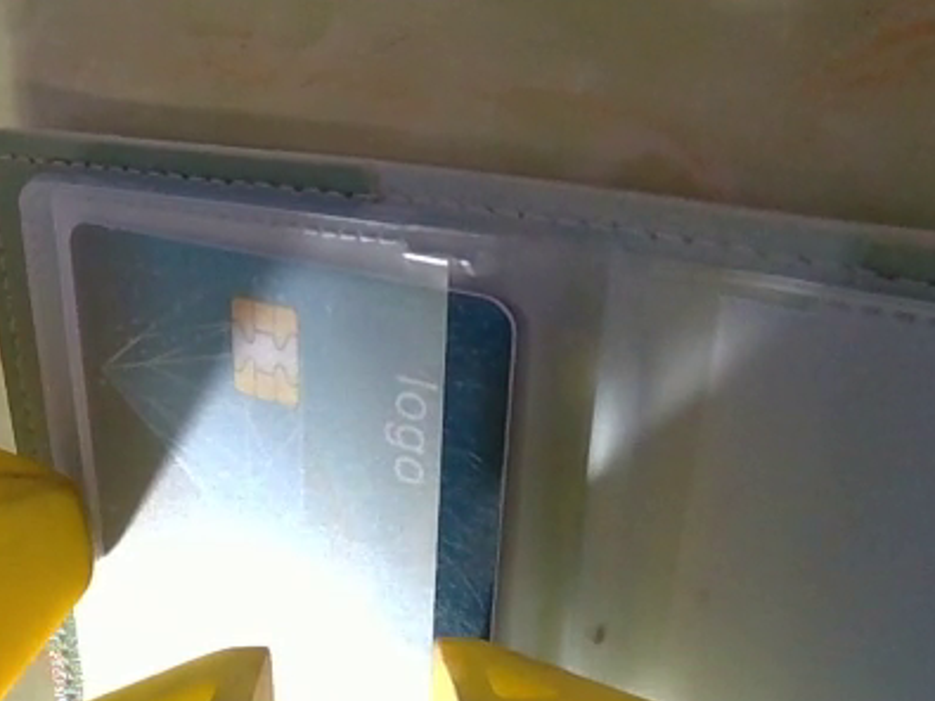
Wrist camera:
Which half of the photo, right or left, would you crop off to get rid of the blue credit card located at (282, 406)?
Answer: left
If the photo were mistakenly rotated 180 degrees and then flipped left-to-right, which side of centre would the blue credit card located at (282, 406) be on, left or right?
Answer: left
